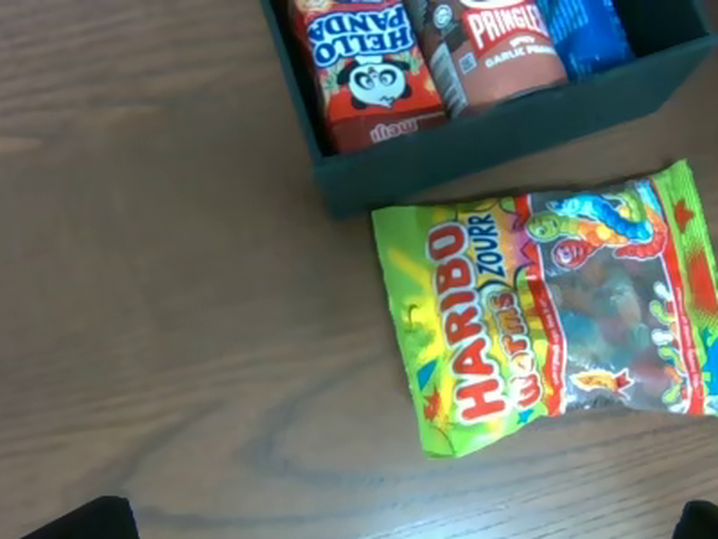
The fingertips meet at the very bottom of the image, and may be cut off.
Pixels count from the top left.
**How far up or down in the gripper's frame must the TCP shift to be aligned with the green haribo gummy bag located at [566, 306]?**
down: 5.2cm

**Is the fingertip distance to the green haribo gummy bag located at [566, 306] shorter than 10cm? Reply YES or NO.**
NO

